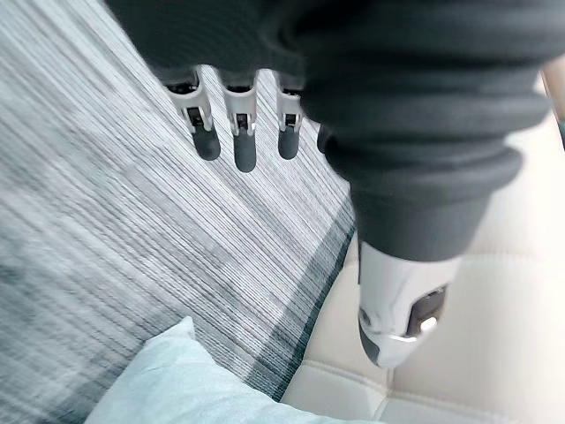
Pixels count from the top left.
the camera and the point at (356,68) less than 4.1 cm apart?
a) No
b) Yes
a) No
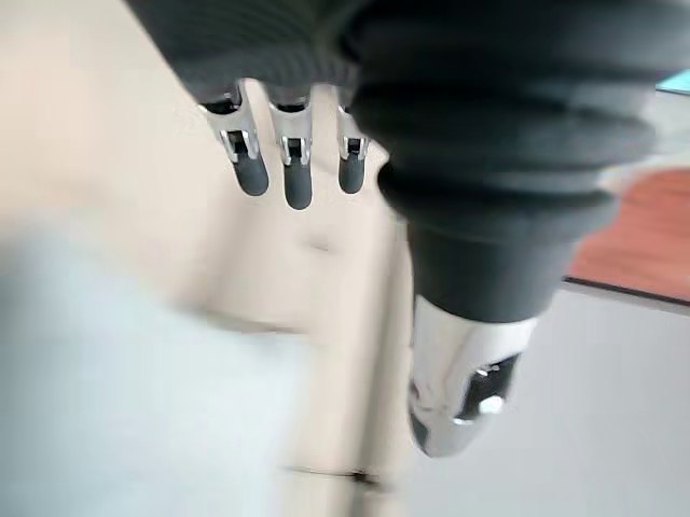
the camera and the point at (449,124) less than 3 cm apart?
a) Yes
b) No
b) No
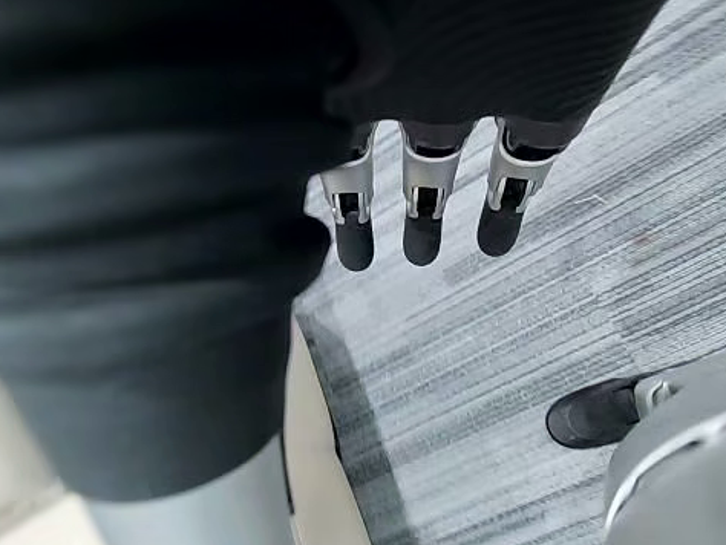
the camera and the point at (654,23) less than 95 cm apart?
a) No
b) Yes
b) Yes
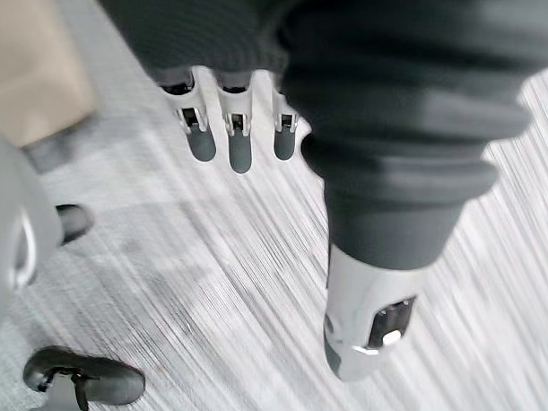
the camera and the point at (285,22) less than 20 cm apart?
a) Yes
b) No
a) Yes
